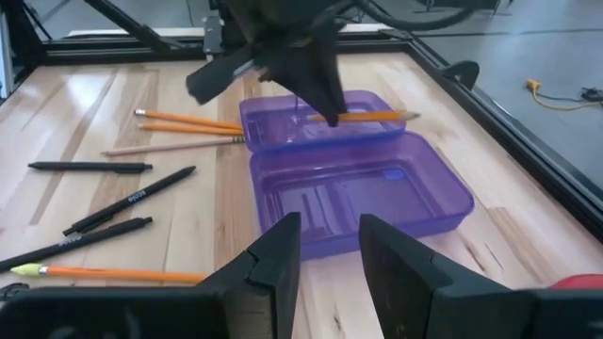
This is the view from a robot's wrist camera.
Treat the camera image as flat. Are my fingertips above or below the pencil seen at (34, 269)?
above
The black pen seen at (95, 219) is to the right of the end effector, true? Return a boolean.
false
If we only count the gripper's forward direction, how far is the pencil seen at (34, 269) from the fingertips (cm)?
12.3 centimetres
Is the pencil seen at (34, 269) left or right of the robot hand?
left
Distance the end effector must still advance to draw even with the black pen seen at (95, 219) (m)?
0.178 metres
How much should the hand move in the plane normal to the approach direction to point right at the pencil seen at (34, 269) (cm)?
left by 24.8 centimetres, then down by 11.8 centimetres
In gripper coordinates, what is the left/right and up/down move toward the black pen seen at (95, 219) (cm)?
left by 22.5 centimetres, then down by 10.0 centimetres
